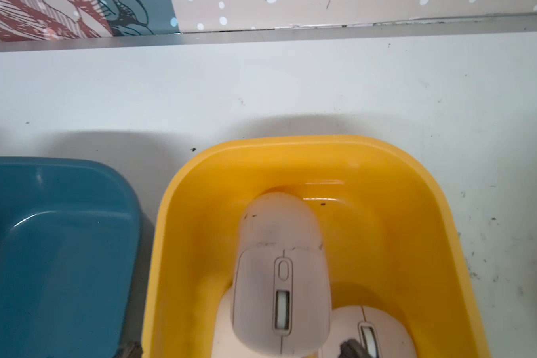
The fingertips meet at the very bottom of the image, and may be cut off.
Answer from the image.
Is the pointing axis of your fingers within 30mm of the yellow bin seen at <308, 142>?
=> no
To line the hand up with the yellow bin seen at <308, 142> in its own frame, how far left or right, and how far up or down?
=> right: 41mm / up: 44mm
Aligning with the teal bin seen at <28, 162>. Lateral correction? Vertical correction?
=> left: 146mm / up: 29mm
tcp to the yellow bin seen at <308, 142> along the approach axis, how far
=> 104mm
